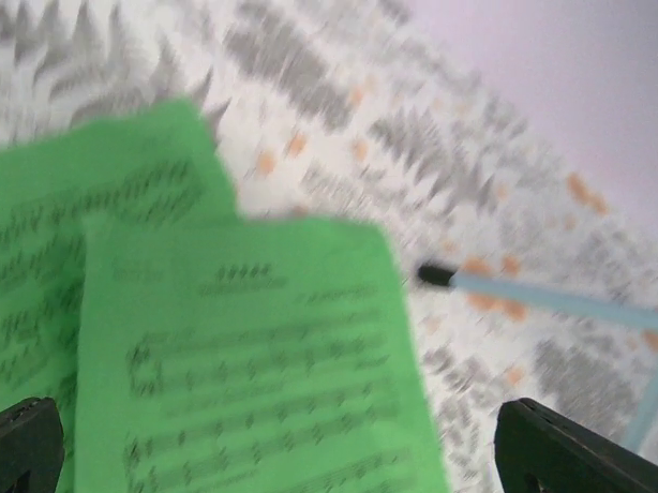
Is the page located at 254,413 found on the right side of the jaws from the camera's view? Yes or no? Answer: no
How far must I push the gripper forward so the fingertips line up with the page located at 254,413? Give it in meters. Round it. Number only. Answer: 0.12
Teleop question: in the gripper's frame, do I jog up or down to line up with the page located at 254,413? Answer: down
